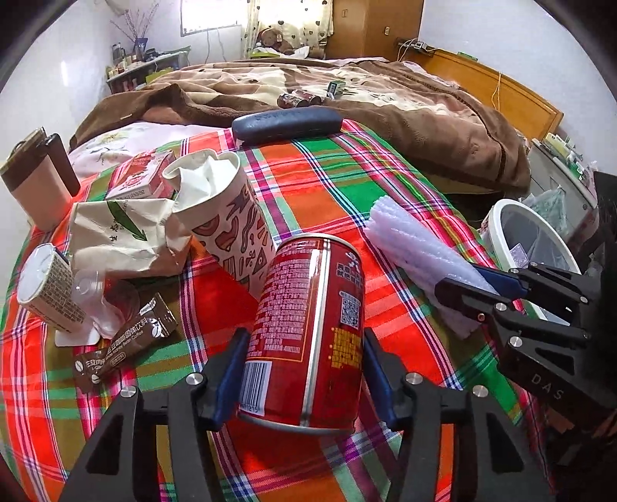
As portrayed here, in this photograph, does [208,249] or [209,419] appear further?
[208,249]

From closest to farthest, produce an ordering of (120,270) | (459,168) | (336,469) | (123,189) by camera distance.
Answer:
1. (336,469)
2. (120,270)
3. (123,189)
4. (459,168)

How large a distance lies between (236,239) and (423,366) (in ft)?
0.41

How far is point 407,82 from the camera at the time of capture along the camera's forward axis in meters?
0.94

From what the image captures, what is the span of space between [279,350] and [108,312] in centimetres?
11.7

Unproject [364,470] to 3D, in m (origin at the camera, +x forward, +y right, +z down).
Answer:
(0.087, 0.030, 0.103)

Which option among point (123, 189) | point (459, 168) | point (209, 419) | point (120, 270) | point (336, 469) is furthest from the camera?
point (459, 168)

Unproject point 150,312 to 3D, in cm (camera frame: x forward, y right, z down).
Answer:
(11.9, -9.3, 2.5)

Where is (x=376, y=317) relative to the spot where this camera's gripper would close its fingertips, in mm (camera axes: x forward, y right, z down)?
(7, 43, -7)

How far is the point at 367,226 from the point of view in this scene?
0.16 metres

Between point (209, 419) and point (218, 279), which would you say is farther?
point (218, 279)

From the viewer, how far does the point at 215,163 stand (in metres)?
0.09

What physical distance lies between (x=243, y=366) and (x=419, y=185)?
230 millimetres

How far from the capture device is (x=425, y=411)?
57mm

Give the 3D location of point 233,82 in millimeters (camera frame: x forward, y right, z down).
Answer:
(627, -264, -685)

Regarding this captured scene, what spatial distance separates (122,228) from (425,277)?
0.20 metres

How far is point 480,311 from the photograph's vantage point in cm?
10.4

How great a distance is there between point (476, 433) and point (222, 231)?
11.9cm

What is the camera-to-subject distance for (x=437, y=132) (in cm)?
50.5

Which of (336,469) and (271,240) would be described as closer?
(336,469)

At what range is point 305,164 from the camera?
225 mm

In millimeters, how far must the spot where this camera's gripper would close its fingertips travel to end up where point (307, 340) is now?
45

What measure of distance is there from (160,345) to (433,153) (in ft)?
2.32

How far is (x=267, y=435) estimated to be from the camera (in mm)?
97

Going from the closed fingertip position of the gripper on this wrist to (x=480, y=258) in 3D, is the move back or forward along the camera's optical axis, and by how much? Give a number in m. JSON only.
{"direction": "forward", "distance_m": 0.037}

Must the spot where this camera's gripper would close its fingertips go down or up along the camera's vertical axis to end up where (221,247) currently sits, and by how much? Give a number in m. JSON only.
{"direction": "up", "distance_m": 0.045}

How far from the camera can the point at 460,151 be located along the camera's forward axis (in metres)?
0.55
